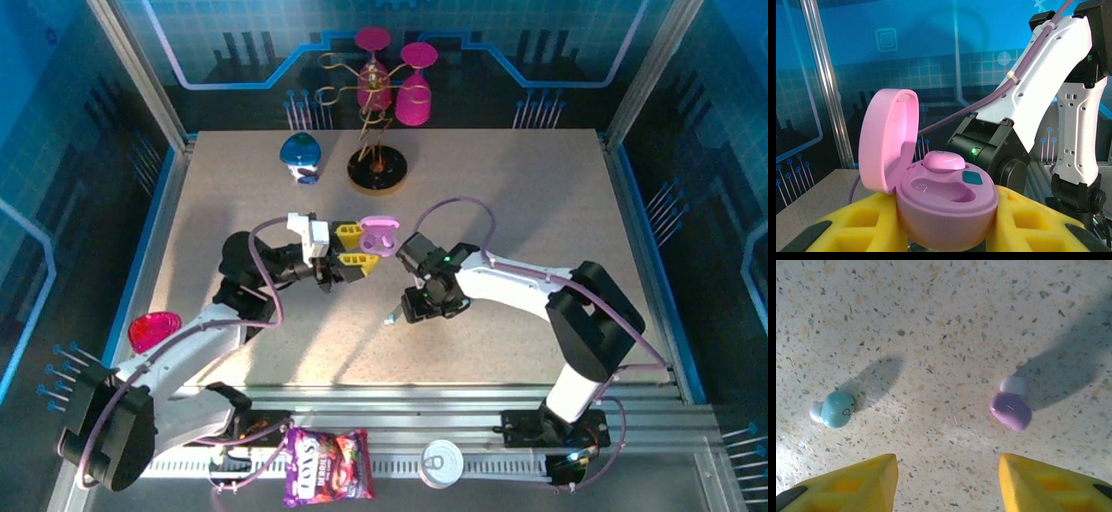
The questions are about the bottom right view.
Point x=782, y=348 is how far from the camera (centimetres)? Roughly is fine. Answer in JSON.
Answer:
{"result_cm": 12}
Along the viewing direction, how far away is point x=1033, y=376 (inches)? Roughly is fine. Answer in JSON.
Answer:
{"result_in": 4}
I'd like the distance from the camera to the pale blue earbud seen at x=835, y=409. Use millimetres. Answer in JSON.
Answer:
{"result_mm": 107}
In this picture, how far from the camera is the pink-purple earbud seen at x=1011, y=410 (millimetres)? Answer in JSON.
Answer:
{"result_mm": 102}
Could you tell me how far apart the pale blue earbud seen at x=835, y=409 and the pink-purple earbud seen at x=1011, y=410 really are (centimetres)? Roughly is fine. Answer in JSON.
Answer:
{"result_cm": 9}
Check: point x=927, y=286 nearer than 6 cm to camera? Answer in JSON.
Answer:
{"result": false}
